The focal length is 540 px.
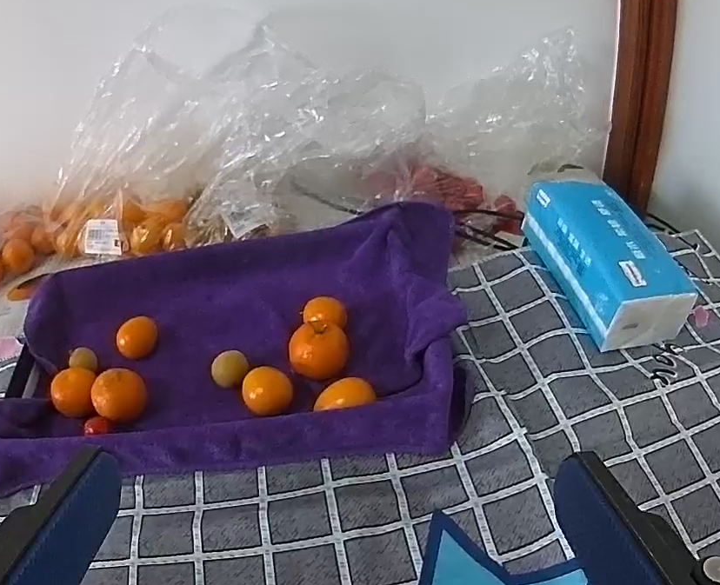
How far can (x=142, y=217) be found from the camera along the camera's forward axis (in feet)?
1.69

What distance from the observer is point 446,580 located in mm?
265

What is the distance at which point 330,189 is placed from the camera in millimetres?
497

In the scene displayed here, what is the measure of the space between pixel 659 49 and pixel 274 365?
56.7 cm

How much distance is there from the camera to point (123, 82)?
0.45 meters

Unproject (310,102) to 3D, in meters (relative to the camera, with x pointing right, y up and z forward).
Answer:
(-0.037, 0.143, 0.383)

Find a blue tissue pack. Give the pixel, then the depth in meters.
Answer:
(606, 268), 0.367 meters

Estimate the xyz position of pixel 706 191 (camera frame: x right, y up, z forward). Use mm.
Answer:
(410, 120, 529)

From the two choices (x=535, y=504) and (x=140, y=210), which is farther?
(x=140, y=210)

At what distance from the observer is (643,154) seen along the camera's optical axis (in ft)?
2.03

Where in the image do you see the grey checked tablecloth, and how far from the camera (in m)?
[328,581], 0.270 m

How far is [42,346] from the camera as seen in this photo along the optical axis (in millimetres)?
396

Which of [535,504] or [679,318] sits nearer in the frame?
[535,504]

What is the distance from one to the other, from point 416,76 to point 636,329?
37.0cm

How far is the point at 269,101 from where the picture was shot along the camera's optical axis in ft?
1.46

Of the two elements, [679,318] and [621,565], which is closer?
[621,565]

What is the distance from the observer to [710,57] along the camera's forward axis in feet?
1.52

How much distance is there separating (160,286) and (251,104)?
0.19 meters

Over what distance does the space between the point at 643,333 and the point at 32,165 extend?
0.68 metres
